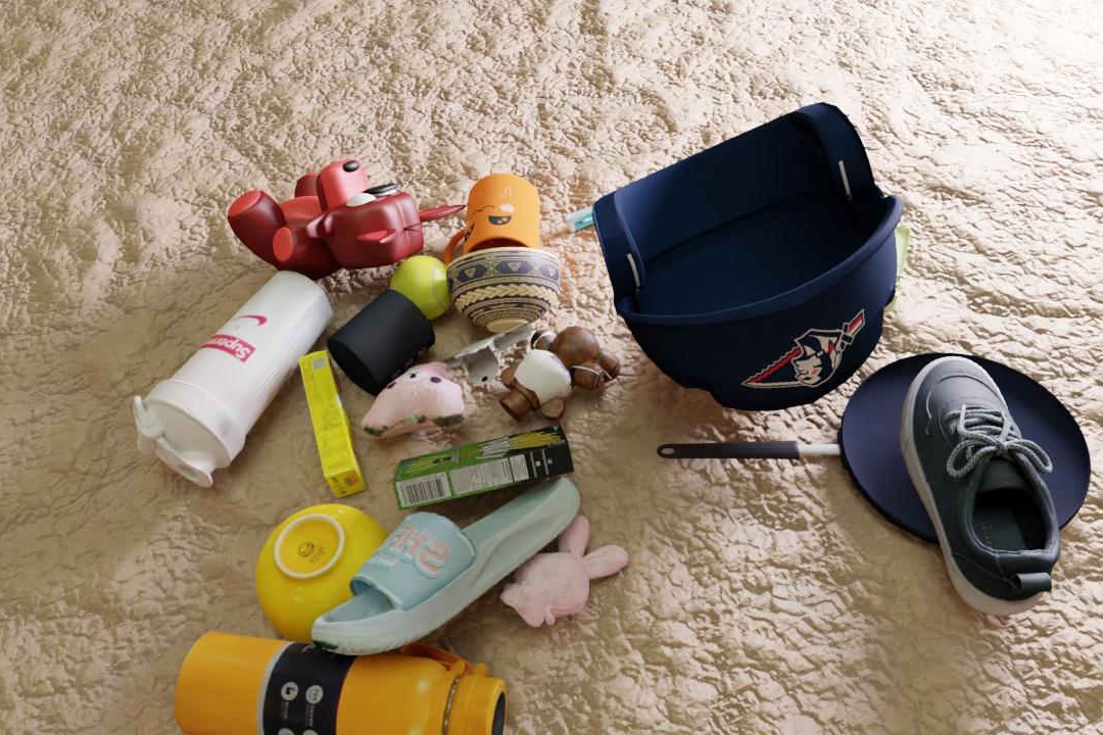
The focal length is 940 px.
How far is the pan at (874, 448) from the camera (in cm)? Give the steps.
Edges: (663, 456), (1071, 412)
Actual span parallel to the image plane ~ 35.3 cm
Apparent span = sqrt((1071 - 663)**2 + (456 - 412)**2) = 410 px
Depth = focal length * actual span / apparent span = 940 * 35.3 / 410 = 80.9 cm
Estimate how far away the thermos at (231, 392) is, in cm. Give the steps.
Edges: (314, 281), (158, 458)
Actual span parallel to the image plane ~ 22.5 cm
Apparent span = sqrt((314 - 158)**2 + (458 - 281)**2) = 236 px
Depth = focal length * actual span / apparent span = 940 * 22.5 / 236 = 89.6 cm
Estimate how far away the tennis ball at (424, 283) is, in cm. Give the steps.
Edges: (399, 263), (451, 305)
Actual span parallel to the image plane ~ 6.8 cm
Apparent span = sqrt((451 - 399)**2 + (305 - 263)**2) = 67 px
Depth = focal length * actual span / apparent span = 940 * 6.8 / 67 = 95.4 cm
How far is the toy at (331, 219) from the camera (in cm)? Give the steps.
Edges: (275, 267), (463, 204)
Actual span parallel to the image plane ~ 20.4 cm
Apparent span = sqrt((463 - 275)**2 + (267 - 204)**2) = 198 px
Depth = focal length * actual span / apparent span = 940 * 20.4 / 198 = 96.8 cm
